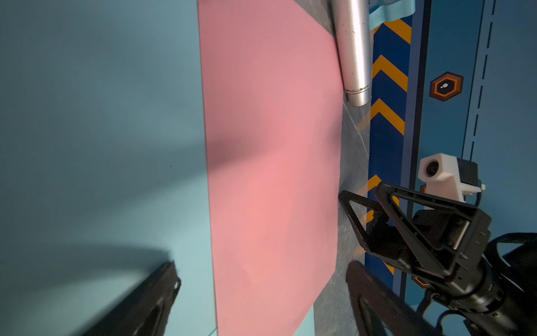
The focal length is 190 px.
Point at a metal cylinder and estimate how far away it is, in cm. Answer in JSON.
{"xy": [351, 11], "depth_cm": 18.7}
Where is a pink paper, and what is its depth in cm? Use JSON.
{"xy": [273, 86], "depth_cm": 14.5}
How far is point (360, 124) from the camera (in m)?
0.320
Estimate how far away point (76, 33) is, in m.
0.066
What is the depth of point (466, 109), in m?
0.336
